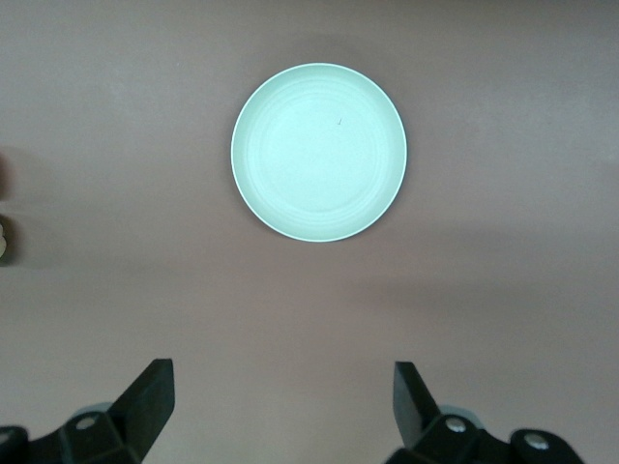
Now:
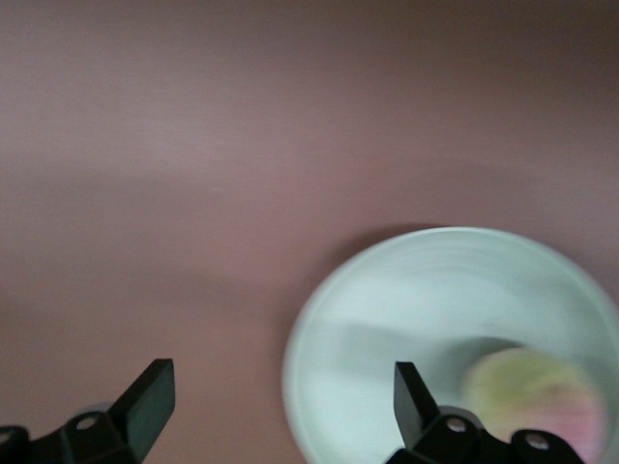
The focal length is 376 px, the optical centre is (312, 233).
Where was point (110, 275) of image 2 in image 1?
[119, 127]
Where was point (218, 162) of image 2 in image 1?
[174, 49]
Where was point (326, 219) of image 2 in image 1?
[241, 76]
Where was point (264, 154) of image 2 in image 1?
[200, 40]
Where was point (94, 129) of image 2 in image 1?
[95, 35]
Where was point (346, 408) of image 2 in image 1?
[266, 183]
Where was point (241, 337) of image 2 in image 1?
[202, 153]
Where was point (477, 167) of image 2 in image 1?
[319, 35]
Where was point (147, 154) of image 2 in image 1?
[131, 48]
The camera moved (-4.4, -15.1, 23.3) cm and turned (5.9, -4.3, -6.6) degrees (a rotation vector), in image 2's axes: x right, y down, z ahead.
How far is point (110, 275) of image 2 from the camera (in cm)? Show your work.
In image 1: (119, 127)
Lens distortion: small
Without the rotation = (119, 127) rotated by (-5.9, 4.3, 6.6) degrees = (168, 152)
Parallax in y = 152 - 275 = -123 px
Pixels from centre = 152 - 233 = -81 px
Depth = (focal length * move down - pixels from centre * move ahead) / parallax = (376 * (-15.1) - (-81) * 23.3) / (-123) = (-5677.6 - (-1887.3)) / (-123) = -3790.3 / (-123) = 30.8 cm
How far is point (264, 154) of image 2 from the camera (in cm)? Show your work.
In image 1: (200, 40)
Lens distortion: small
Without the rotation = (200, 40) rotated by (-5.9, 4.3, 6.6) degrees = (254, 80)
Parallax in y = 80 - 154 = -74 px
Pixels from centre = 80 - 233 = -153 px
Depth = (focal length * move down - pixels from centre * move ahead) / parallax = (376 * (-15.1) - (-153) * 23.3) / (-74) = (-5677.6 - (-3564.9)) / (-74) = -2112.7 / (-74) = 28.5 cm
